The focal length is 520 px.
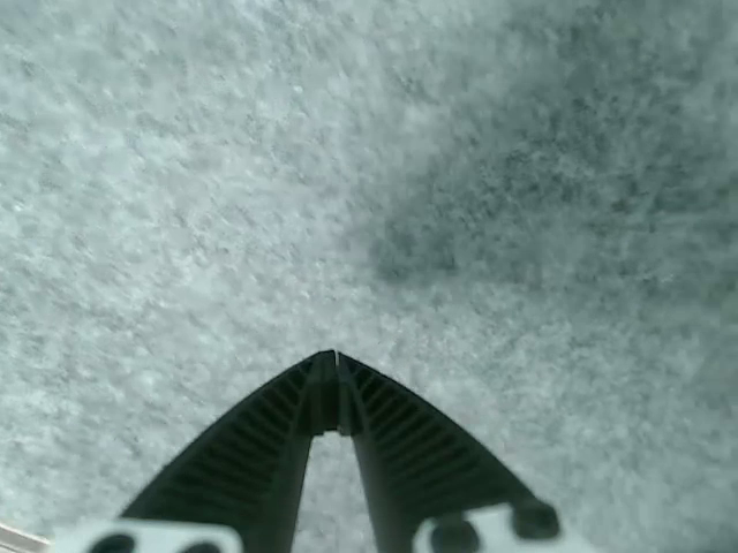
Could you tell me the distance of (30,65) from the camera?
0.435ft

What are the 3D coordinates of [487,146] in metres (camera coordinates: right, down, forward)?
(0.031, -0.035, 0.137)

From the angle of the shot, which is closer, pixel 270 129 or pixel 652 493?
pixel 270 129

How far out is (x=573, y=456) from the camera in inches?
6.63

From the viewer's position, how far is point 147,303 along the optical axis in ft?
0.508

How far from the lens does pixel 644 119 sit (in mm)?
135

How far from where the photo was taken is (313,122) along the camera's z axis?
0.136 meters

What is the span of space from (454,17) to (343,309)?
83mm

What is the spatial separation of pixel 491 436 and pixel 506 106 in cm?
10.1

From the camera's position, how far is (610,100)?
133 mm

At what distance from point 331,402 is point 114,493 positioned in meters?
0.109

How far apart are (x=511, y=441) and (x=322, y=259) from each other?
0.085 metres

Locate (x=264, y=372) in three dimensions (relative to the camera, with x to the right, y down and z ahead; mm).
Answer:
(-32, 29, 163)

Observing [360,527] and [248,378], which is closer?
[248,378]

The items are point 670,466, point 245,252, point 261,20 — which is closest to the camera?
point 261,20

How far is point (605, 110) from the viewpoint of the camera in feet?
0.439

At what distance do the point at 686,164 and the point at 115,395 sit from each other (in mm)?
180

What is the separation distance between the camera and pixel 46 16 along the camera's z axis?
12.9 centimetres

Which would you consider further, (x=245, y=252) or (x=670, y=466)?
(x=670, y=466)

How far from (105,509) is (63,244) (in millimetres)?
95

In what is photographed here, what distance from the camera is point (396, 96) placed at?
0.133m

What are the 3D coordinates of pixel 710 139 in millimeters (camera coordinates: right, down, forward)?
(90, -36, 136)

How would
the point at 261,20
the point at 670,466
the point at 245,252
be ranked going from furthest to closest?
the point at 670,466
the point at 245,252
the point at 261,20
